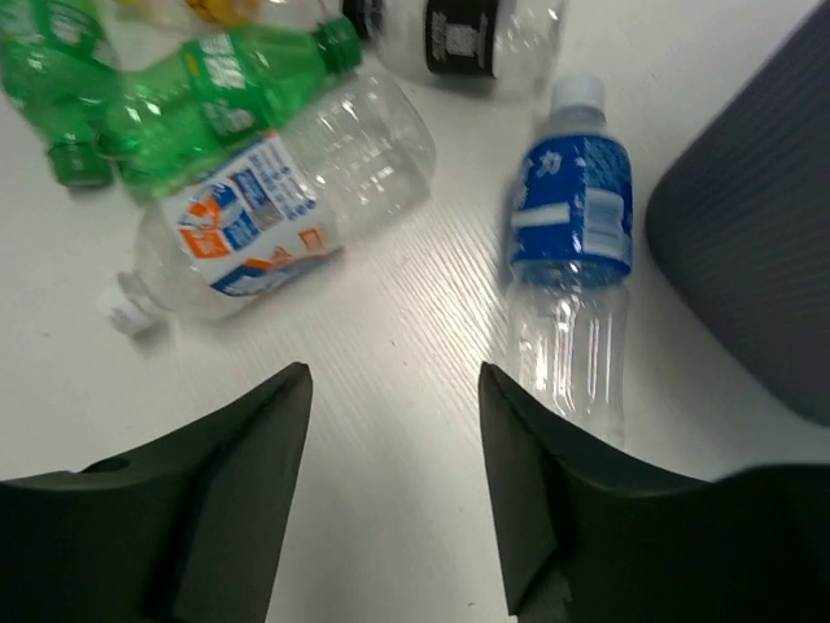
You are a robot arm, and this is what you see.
Input: What lateral correction lines the TCP up with the blue-labelled bottle at (569, 219)? Roughly is fine. Answer in a sentence.
Output: The lateral move that lines the hand up with the blue-labelled bottle at (569, 219) is 3 inches right.
Input: What's the distance to the green bottle at (214, 97) from the camera position? Roughly is fine. Answer in a sentence.
Output: The camera is separated from the green bottle at (214, 97) by 11 inches.
Input: How much approach distance remains between the fingertips and the black-labelled bottle at (467, 33)? Roughly is fine. Answer in a sentence.
Output: In the pointing direction, the distance still to close between the jaws and the black-labelled bottle at (467, 33) is 9 inches.
Input: How far sideways must you move the gripper to be aligned with the green bottle at (214, 97)? Roughly is fine. Answer in a sentence.
Output: Centering the tool tip on the green bottle at (214, 97) calls for a sideways translation of 4 inches left.
Input: Suppose you drive the end effector forward by 9.2 inches. Would you still come up short of the blue-labelled bottle at (569, 219)? (Y/N)
Output: N
